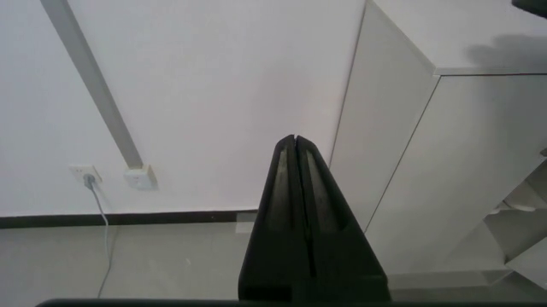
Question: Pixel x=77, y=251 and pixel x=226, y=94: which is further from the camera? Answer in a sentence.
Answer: Pixel x=77, y=251 is the farther one.

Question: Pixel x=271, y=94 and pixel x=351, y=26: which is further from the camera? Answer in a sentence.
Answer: Pixel x=271, y=94 is the farther one.

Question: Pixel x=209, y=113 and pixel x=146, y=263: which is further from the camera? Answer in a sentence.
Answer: Pixel x=146, y=263 is the farther one.

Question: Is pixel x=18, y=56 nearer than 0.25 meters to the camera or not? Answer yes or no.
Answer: No

